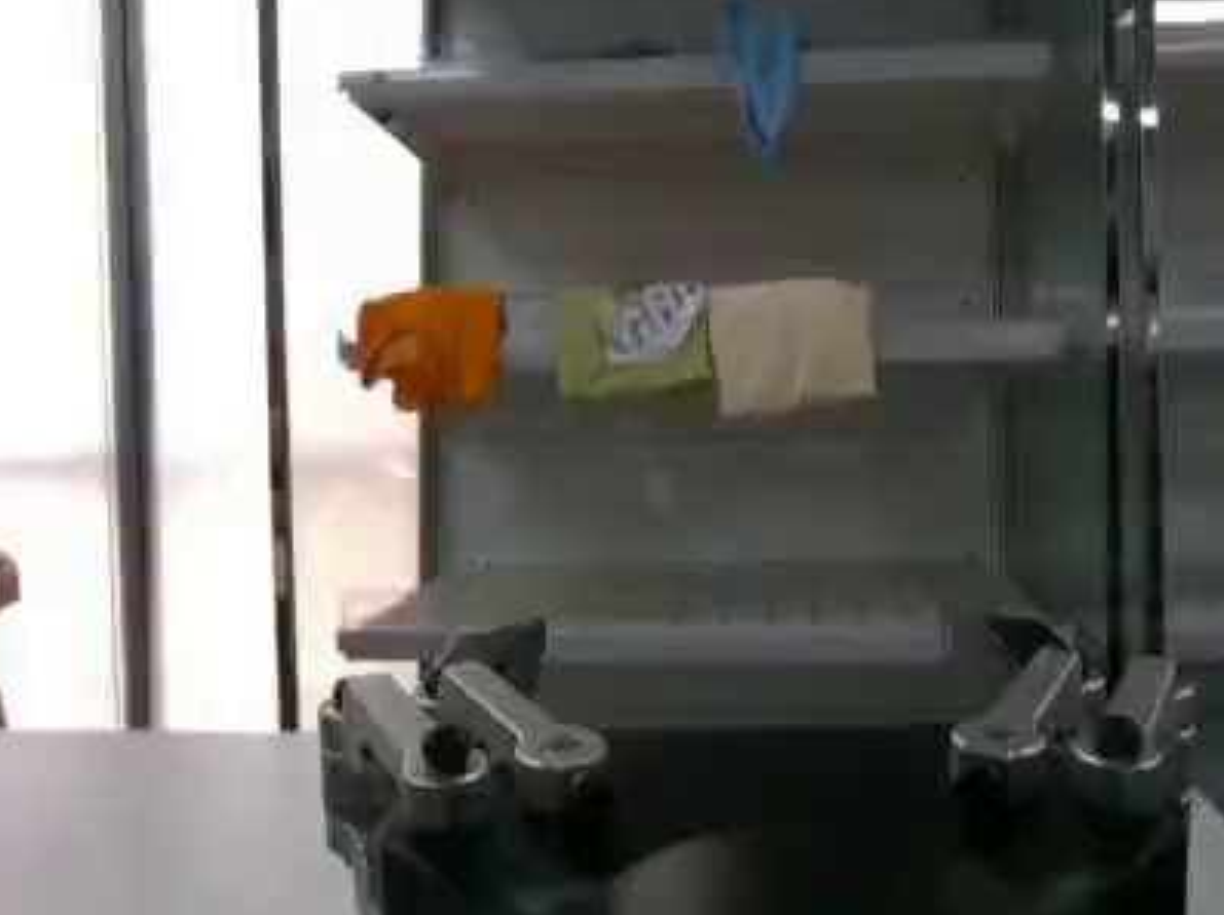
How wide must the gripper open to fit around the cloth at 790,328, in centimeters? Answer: 18.8 centimeters
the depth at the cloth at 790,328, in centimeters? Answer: 122.9 centimeters
